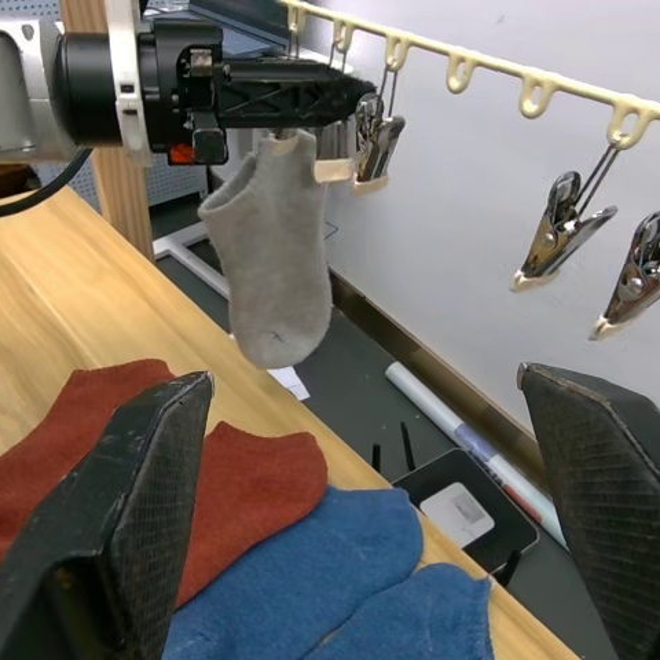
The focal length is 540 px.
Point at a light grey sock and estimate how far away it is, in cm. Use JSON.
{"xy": [264, 220], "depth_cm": 32.5}
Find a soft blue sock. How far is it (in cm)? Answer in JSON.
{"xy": [296, 585], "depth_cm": 29.5}
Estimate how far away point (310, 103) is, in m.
0.241
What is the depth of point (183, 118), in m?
0.234
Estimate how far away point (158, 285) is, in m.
0.482
